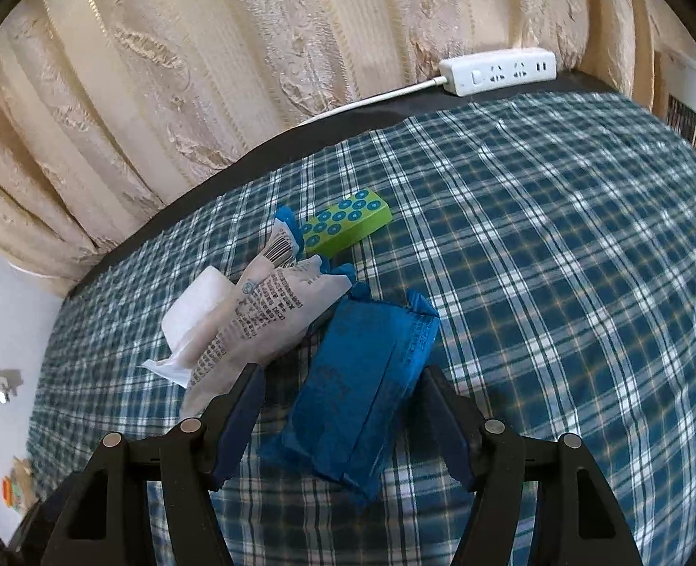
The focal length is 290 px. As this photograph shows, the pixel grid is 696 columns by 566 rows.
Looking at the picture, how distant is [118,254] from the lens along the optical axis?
385 mm

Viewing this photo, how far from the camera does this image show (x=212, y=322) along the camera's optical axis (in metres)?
0.136

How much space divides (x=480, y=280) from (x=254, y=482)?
0.160 m

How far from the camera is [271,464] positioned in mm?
122

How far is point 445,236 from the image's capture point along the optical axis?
16.5 cm

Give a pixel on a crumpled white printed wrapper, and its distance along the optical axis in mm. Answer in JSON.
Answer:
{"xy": [256, 321], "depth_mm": 129}

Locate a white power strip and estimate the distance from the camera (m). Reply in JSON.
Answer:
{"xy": [500, 74], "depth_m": 0.249}

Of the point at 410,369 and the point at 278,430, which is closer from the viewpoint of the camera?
the point at 410,369

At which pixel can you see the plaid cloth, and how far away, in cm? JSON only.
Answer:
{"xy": [551, 265], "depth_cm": 12.8}

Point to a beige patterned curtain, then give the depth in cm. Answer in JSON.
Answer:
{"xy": [199, 67], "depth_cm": 23.0}

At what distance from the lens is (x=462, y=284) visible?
144 millimetres

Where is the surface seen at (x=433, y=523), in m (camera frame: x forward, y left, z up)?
(0.084, -0.036, -0.097)

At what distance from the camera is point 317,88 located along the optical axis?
0.951 feet

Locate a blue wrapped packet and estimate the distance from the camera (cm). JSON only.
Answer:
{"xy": [358, 392], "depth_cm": 10.9}

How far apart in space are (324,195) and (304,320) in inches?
5.33

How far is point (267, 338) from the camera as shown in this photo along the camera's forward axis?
130 millimetres

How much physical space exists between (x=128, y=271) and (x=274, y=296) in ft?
1.123

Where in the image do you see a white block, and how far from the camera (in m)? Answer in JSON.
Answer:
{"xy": [195, 312], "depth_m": 0.164}

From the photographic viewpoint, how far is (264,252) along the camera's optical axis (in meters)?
0.143

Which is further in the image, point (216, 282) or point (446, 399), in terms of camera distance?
point (216, 282)

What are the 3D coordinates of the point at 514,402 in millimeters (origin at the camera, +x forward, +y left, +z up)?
(102, -72, -51)

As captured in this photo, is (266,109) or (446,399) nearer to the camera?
(446,399)

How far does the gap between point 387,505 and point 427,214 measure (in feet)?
0.544
